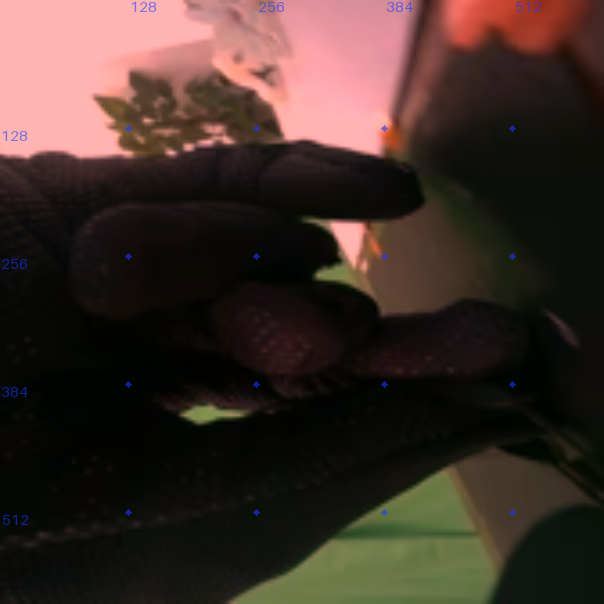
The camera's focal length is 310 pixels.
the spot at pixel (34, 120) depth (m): 2.89
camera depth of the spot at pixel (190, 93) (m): 2.65
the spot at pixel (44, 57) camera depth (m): 2.45
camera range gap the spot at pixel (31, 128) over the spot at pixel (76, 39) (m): 0.61
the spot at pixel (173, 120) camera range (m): 2.78
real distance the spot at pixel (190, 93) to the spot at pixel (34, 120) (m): 0.93
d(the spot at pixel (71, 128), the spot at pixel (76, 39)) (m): 0.79
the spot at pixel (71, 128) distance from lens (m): 3.02
